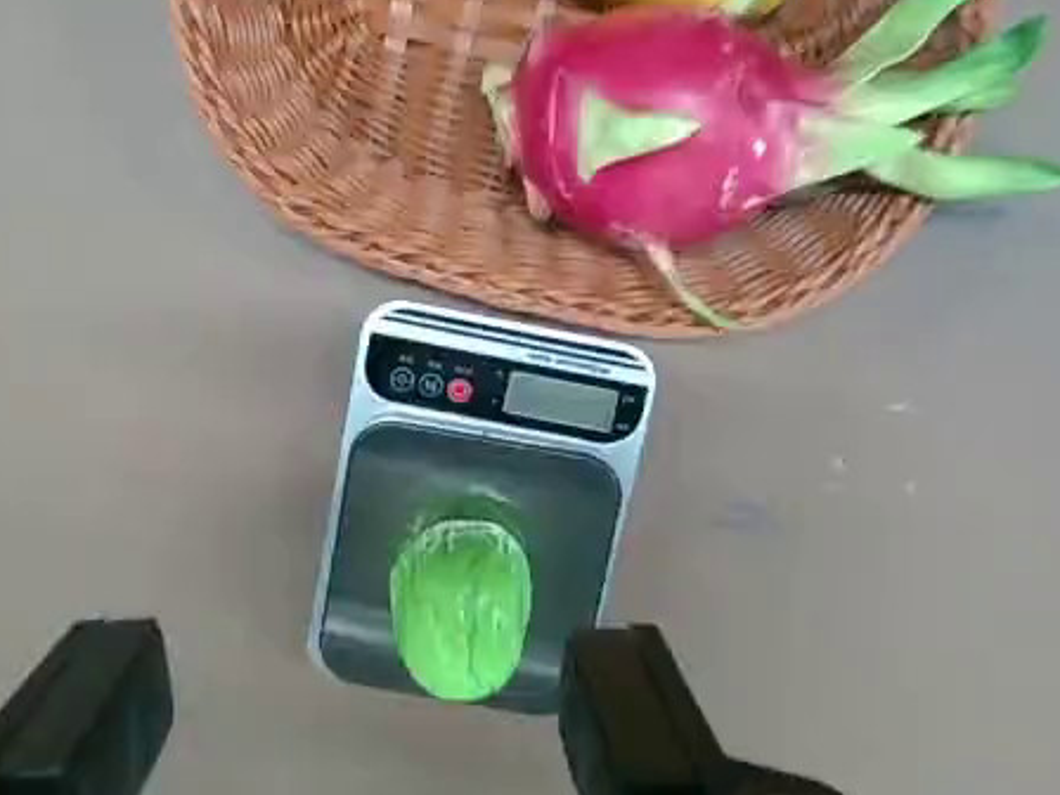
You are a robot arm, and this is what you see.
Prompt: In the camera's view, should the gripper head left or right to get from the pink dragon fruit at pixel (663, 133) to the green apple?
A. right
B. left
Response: B. left

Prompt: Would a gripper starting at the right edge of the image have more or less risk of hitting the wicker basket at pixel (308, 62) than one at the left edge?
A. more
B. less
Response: B. less

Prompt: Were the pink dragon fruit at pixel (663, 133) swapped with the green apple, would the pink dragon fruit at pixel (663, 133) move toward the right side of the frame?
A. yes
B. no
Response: B. no

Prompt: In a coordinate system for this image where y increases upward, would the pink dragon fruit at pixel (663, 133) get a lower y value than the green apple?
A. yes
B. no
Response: B. no

